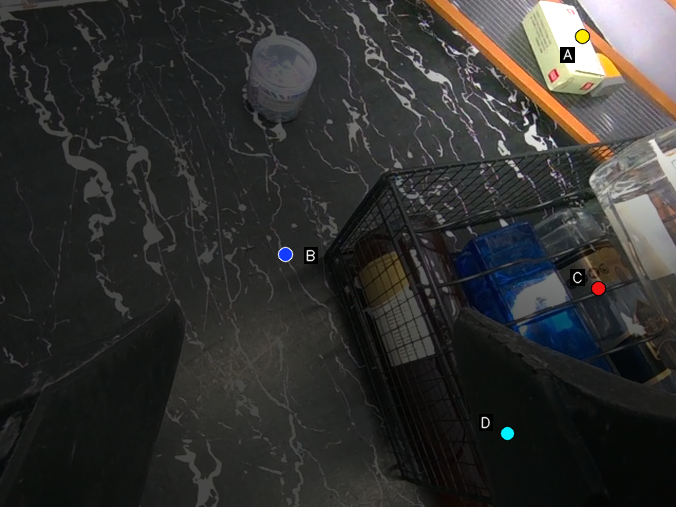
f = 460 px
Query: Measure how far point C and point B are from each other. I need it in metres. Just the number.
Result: 0.27
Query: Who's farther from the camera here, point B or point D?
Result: point B
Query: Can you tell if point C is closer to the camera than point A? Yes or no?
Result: yes
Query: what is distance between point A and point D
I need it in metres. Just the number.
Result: 0.60
